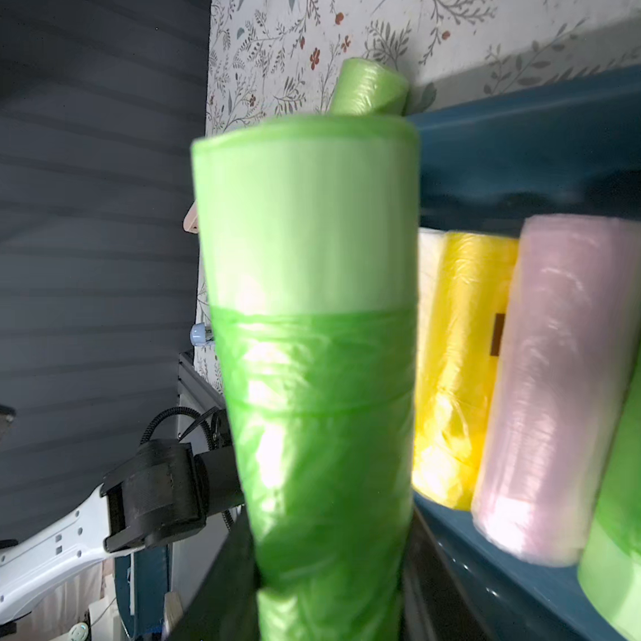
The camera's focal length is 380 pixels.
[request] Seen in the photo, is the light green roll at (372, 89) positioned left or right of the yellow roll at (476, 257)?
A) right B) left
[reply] B
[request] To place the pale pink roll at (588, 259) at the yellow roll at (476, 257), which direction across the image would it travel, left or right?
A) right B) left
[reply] B
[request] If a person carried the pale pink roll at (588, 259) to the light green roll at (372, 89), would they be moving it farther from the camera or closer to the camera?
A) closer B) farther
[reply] B
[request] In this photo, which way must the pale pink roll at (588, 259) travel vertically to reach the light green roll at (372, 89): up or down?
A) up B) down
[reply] A
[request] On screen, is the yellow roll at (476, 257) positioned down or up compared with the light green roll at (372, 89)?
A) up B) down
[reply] B
